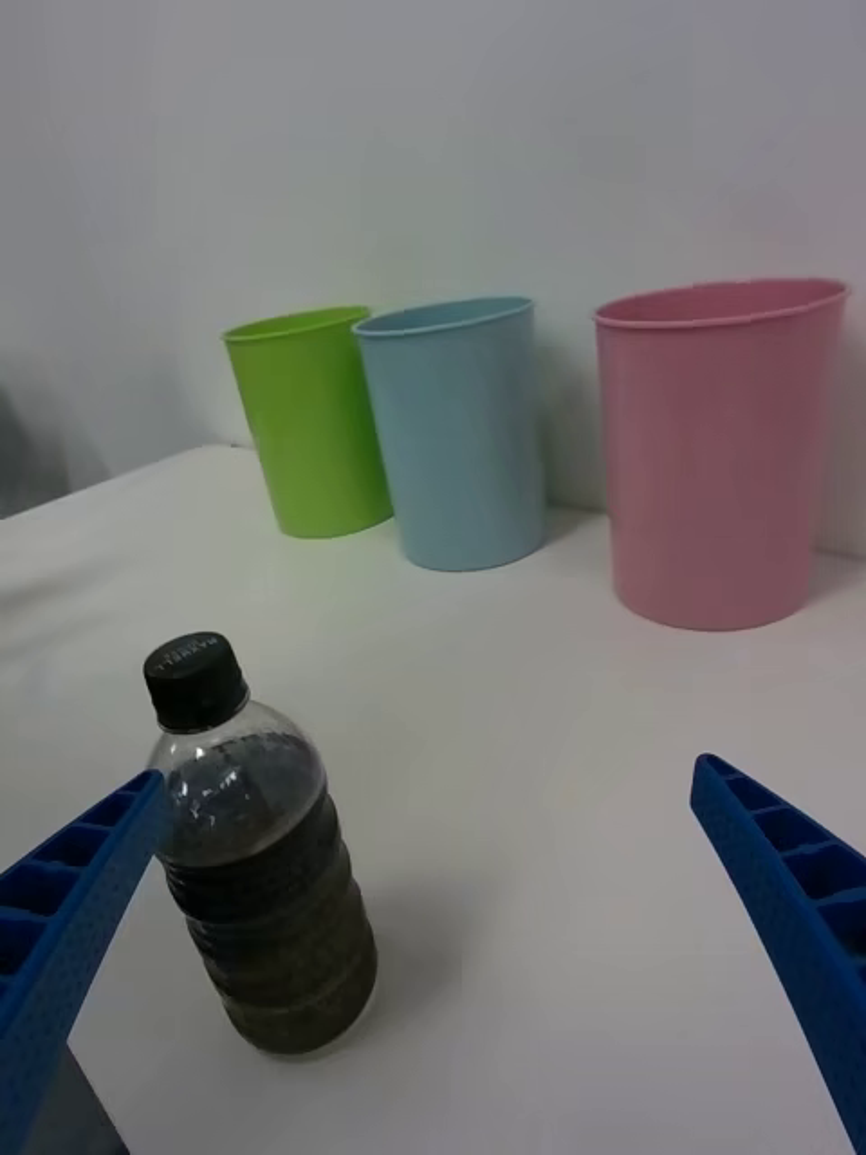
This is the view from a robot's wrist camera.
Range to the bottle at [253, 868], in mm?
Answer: I'd estimate 244 mm.
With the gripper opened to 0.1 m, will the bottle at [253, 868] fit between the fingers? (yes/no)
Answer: Yes
